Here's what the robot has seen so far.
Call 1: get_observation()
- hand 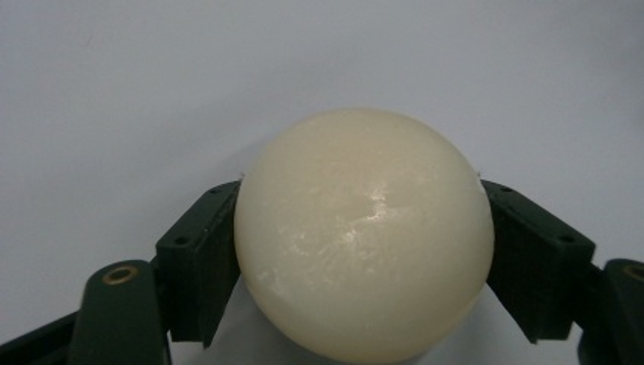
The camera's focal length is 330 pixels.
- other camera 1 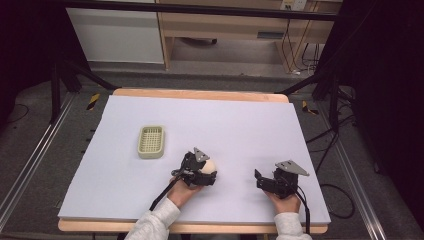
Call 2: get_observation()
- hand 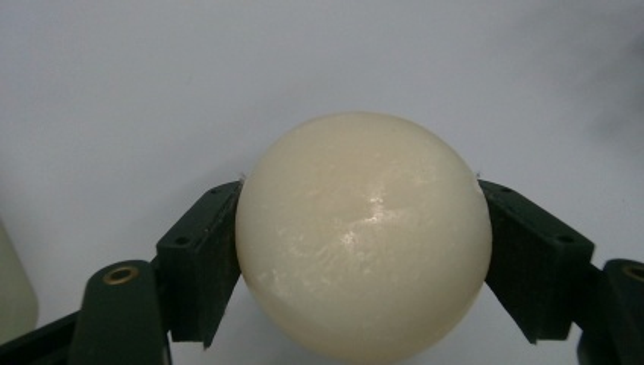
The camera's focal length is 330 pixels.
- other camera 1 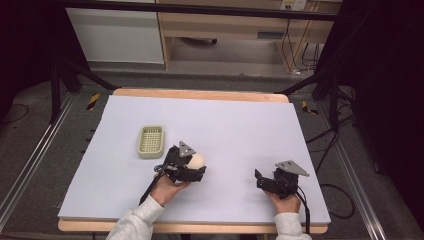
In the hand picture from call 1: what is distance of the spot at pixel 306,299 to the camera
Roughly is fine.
The spot at pixel 306,299 has a depth from the camera of 2 in.
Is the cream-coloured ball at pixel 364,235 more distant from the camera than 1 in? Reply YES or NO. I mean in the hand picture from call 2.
YES.
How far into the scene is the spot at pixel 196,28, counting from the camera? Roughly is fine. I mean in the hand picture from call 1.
The camera sees the spot at pixel 196,28 at a depth of 6 in.
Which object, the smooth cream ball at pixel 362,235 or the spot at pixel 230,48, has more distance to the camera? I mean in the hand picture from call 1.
Of the two, the smooth cream ball at pixel 362,235 and the spot at pixel 230,48, the farther is the spot at pixel 230,48.
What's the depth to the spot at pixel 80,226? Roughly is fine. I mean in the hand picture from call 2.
The spot at pixel 80,226 has a depth from the camera of 6 in.
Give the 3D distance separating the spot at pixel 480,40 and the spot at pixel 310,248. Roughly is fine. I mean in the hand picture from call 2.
The straight-line distance between the spot at pixel 480,40 and the spot at pixel 310,248 is 9 in.
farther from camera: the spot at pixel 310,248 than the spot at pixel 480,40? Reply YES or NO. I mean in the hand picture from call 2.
NO.
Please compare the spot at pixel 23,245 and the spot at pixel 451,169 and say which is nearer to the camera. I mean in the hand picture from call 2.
In the comparison between the spot at pixel 23,245 and the spot at pixel 451,169, the closer to the camera is the spot at pixel 451,169.
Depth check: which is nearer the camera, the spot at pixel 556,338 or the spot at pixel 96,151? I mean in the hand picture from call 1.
Between the spot at pixel 556,338 and the spot at pixel 96,151, the one closer to the camera is the spot at pixel 556,338.
